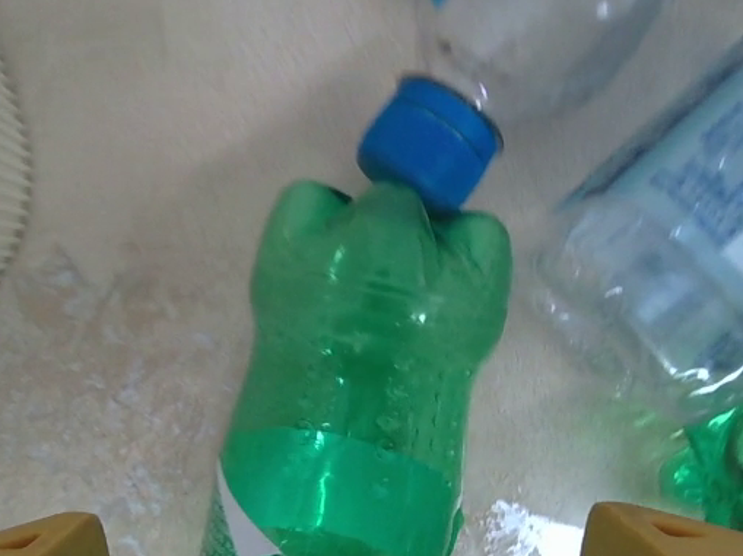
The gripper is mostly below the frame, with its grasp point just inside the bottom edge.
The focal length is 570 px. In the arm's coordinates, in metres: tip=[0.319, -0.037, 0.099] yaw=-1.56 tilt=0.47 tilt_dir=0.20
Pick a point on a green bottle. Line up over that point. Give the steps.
Green bottle: at (346, 458)
Going straight down, the gripper lands at: (349, 490)
Offset right in the picture: about 0.000 m
Offset up in the picture: about 0.006 m
Picture right, in the arm's axes = (cos(yaw), sin(yaw)) = (cos(-1.56), sin(-1.56)) = (0.011, -1.000)
Picture up, in the arm's axes = (-sin(yaw), cos(yaw)) = (1.000, 0.011)
Move = offset right * picture right + offset up * picture up = 0.000 * (0.011, -1.000) + 0.006 * (1.000, 0.011) = (0.006, 0.000) m
Goal = tip + move = (0.319, -0.037) + (0.006, 0.000) = (0.325, -0.037) m
Distance to move = sqrt(0.006^2 + 0.000^2) = 0.006 m
Lined up before the move (within 0.02 m)? 0.006 < 0.02, so yes
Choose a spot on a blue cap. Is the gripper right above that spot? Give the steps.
Blue cap: at (428, 130)
Going straight down, the gripper lands at: (349, 490)
Offset right in the picture: about 0.017 m
Offset up in the picture: about 0.078 m
Picture right, in the arm's axes = (cos(yaw), sin(yaw)) = (cos(-1.56), sin(-1.56)) = (0.011, -1.000)
Picture up, in the arm's axes = (-sin(yaw), cos(yaw)) = (1.000, 0.011)
Move = offset right * picture right + offset up * picture up = 0.017 * (0.011, -1.000) + 0.078 * (1.000, 0.011) = (0.078, -0.016) m
Goal = tip + move = (0.319, -0.037) + (0.078, -0.016) = (0.397, -0.053) m
Distance to move = sqrt(0.078^2 + (-0.016)^2) = 0.080 m
Lined up (within 0.02 m)? 0.080 >= 0.02, so no
